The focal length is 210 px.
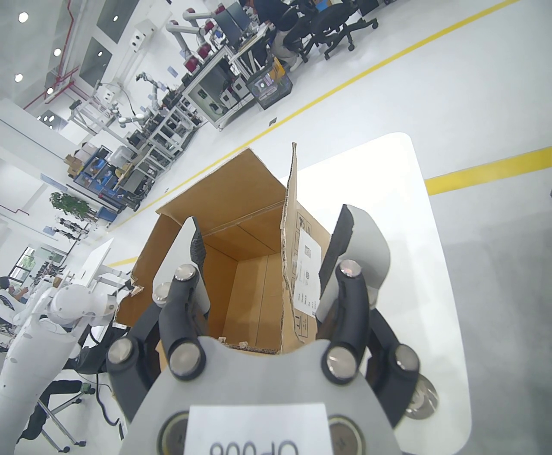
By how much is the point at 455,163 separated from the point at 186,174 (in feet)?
12.898

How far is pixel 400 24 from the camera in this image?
1928 mm

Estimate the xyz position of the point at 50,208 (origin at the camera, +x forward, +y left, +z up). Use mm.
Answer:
(4985, 5505, 372)

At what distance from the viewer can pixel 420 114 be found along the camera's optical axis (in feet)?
4.094

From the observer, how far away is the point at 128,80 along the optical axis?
5.227 metres

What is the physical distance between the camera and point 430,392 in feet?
0.810

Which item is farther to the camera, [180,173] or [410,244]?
[180,173]

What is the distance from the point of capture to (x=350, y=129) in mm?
1603

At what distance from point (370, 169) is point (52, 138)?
721.0cm

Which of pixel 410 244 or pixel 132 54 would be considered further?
pixel 132 54

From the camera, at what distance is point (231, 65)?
11.039 feet

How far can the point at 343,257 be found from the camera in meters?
0.092

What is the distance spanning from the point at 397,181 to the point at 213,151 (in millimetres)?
3562

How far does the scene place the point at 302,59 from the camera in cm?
300.4

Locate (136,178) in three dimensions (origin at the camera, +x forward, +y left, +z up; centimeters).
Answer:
(511.5, 329.5, 112.3)

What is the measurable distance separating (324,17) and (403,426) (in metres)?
3.416

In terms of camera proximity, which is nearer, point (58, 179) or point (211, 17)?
point (211, 17)
